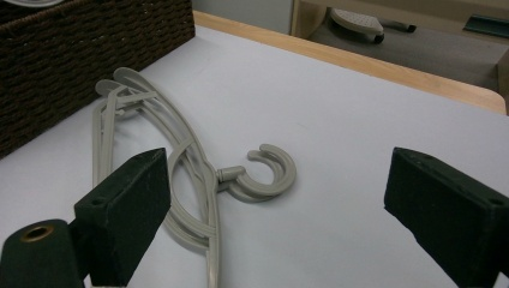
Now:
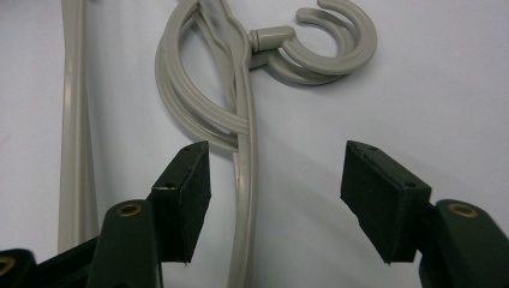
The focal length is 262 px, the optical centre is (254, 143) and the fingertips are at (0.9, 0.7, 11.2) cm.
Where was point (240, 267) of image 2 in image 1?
out of view
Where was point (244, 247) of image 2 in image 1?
out of view
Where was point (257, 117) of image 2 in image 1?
[222, 225]
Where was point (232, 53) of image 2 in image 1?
[205, 182]
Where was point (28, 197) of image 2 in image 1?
out of view
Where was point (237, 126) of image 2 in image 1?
[208, 232]
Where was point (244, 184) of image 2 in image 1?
[212, 272]
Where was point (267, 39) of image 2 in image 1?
[227, 174]
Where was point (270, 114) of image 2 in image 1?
[231, 223]
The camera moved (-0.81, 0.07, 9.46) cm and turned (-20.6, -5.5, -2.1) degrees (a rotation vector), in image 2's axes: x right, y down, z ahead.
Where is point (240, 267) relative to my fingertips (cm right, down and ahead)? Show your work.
Match in image 1: out of view, so can't triangulate
Estimated depth ≈ 10.5 cm
Right of the camera = (x − centre x) × depth ÷ focal length = (240 − 254) × 10.5 ÷ 262 = -0.6 cm
Down from the camera = (y − centre y) × depth ÷ focal length = (267 − 143) × 10.5 ÷ 262 = 5.0 cm
Offset = (right, down, depth) − fingertips = (-0.6, 5.0, 10.5) − (0.9, 0.7, 11.2) = (-1.5, 4.3, -0.7) cm
If I closed now, would that point be between the fingertips? no
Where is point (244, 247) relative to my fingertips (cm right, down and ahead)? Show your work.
Match in image 1: out of view, so can't triangulate
Estimated depth ≈ 11.9 cm
Right of the camera = (x − centre x) × depth ÷ focal length = (244 − 254) × 11.9 ÷ 262 = -0.5 cm
Down from the camera = (y − centre y) × depth ÷ focal length = (247 − 143) × 11.9 ÷ 262 = 4.7 cm
Offset = (right, down, depth) − fingertips = (-0.5, 4.7, 11.9) − (0.9, 0.7, 11.2) = (-1.4, 4.0, 0.7) cm
If I closed now, would that point be between the fingertips? no
